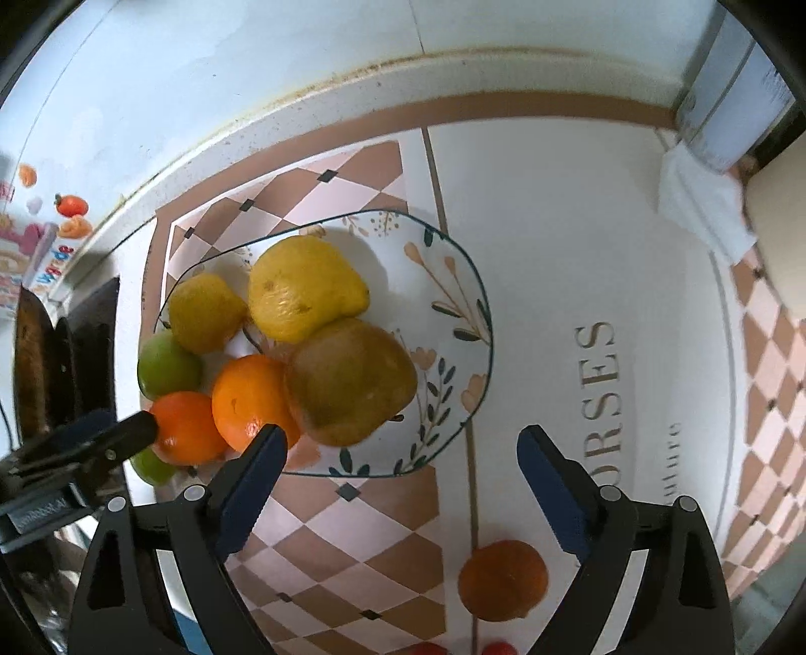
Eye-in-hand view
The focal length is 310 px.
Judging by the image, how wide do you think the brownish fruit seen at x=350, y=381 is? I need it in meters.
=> Around 0.060 meters across.
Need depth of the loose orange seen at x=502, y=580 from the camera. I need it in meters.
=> Around 0.130 meters.
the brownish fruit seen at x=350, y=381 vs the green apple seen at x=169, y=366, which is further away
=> The farther one is the green apple.
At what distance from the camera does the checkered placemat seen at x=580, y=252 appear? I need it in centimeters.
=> Looks like 17.8 centimeters.
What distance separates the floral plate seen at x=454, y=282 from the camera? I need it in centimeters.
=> Roughly 17.4 centimeters from the viewpoint.
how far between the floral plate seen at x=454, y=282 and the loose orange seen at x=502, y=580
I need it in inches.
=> About 6.9 inches.
